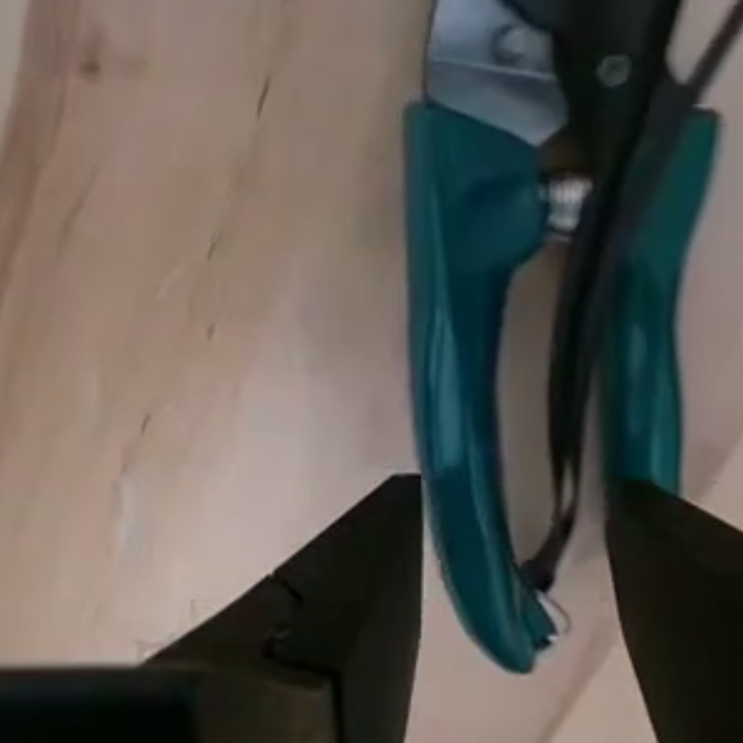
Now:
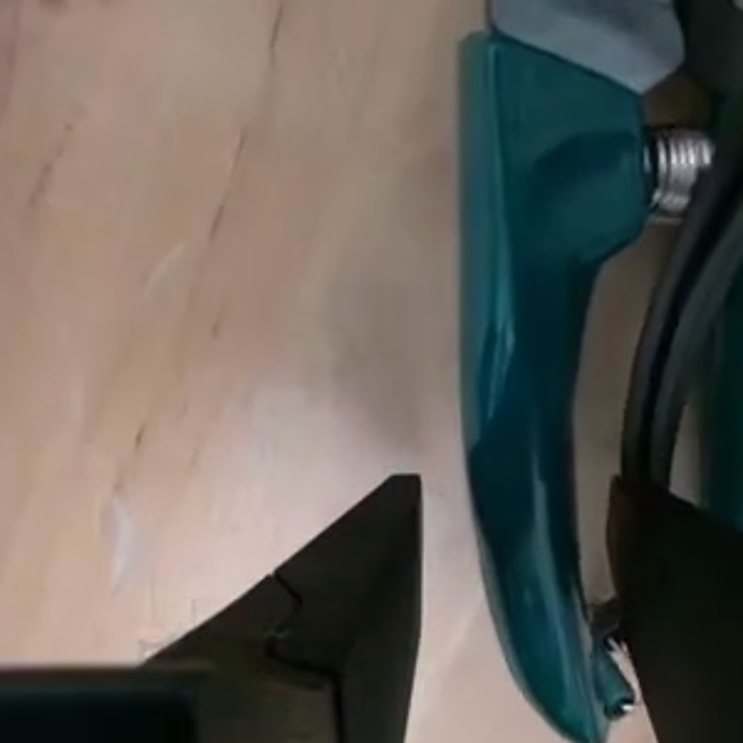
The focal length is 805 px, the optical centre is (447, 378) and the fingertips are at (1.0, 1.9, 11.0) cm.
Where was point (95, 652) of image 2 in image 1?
[97, 638]
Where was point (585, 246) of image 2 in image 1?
[500, 260]
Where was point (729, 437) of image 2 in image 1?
[620, 405]
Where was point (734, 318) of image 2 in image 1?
[617, 312]
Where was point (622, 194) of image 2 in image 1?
[525, 219]
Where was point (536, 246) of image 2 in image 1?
[464, 262]
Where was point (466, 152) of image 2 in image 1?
[410, 190]
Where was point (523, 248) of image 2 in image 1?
[455, 264]
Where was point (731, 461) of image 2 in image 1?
[624, 425]
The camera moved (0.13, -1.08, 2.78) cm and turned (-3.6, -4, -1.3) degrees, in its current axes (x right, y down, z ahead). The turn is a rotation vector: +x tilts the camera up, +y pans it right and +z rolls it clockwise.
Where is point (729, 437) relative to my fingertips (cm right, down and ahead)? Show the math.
Same point in image 1: (620, 405)
Lens distortion: small
With the camera's turn undone = (620, 405) rotated by (3.6, 4, 1.3) degrees = (680, 359)
Parallax in y = 359 − 437 = -78 px
Pixels from centre = 359 − 378 = -19 px
Depth = (focal length × move down − pixels from centre × move ahead) / parallax = (805 × (-1.08) − (-19) × 2.78) / (-78) = (-869.4 − (-52.82)) / (-78) = -816.58 / (-78) = 10.5 cm
Right of the camera = (x − centre x) × depth / focal length = (729 − 447) × 10.5 / 805 = 3.7 cm
Down from the camera = (y − centre y) × depth / focal length = (437 − 378) × 10.5 / 805 = 0.8 cm
From the fingertips = (right, down, depth) − fingertips = (3.7, 0.8, 10.5) − (1.0, 1.9, 11.0) = (2.7, -1.1, -0.5) cm
Between the fingers? maybe
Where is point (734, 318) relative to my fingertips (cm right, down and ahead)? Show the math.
Same point in image 1: (617, 312)
Lens distortion: small
With the camera's turn undone = (617, 312) rotated by (3.6, 4, 1.3) degrees = (680, 264)
Parallax in x = 680 − 734 = -54 px
Pixels from centre = 680 − 447 = 233 px
Depth = (focal length × move right − pixels from centre × move ahead) / parallax = (805 × 0.13 − 233 × 2.78) / (-54) = (104.65 − 647.74) / (-54) = -543.09 / (-54) = 10.1 cm
Right of the camera = (x − centre x) × depth / focal length = (734 − 447) × 10.1 / 805 = 3.6 cm
Down from the camera = (y − centre y) × depth / focal length = (318 − 378) × 10.1 / 805 = -0.8 cm
From the fingertips = (right, down, depth) − fingertips = (3.6, -0.8, 10.1) − (1.0, 1.9, 11.0) = (2.6, -2.7, -0.9) cm
Between the fingers? no
